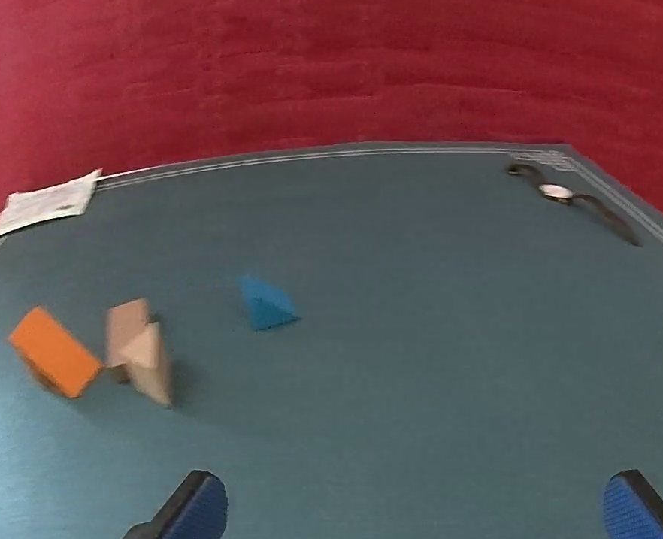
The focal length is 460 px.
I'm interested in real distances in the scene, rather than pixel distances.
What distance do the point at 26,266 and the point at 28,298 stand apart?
0.216 ft

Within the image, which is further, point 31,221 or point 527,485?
point 31,221

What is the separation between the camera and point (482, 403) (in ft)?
0.72

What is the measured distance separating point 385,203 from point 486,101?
0.857 feet

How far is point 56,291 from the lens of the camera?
340 millimetres

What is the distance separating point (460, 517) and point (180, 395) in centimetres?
15.8

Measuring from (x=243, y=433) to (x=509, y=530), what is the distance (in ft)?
0.43

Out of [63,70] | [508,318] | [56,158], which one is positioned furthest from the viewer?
[56,158]

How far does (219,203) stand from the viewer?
0.44 m

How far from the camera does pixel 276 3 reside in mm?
490

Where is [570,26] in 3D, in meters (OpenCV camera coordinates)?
(0.298, -0.344, 0.504)

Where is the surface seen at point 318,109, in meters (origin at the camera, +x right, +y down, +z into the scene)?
(-0.022, -0.200, 0.558)

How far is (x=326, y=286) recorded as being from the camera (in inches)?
12.45

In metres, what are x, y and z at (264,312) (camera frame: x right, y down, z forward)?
(-0.041, 0.025, 0.276)

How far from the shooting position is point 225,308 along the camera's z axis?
303 mm

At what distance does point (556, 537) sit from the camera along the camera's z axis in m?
0.15

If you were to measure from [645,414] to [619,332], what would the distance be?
73mm

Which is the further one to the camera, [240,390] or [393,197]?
[393,197]

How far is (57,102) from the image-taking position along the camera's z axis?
50.9 cm

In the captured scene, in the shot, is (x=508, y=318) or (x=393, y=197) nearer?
(x=508, y=318)

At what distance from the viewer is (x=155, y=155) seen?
56.1 centimetres

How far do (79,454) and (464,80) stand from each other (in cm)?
56.6

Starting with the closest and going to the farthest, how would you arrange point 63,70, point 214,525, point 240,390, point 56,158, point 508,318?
point 214,525
point 240,390
point 508,318
point 63,70
point 56,158
